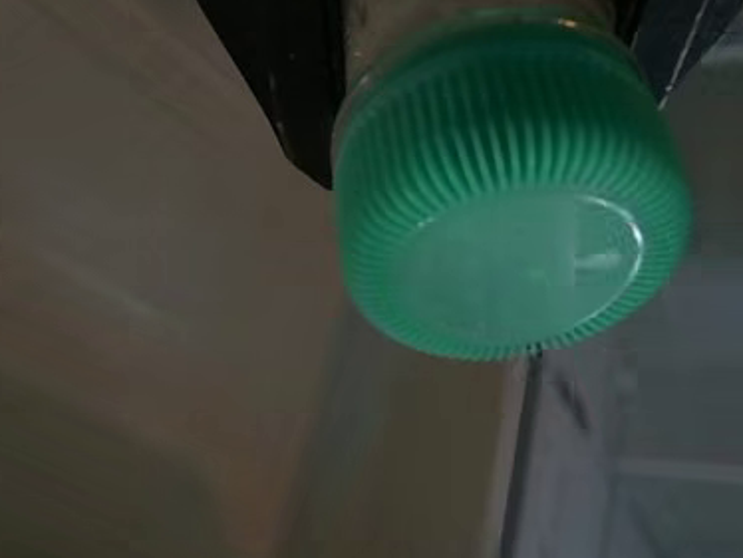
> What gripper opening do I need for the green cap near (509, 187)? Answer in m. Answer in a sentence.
The estimated width of the green cap near (509, 187) is 0.029 m.
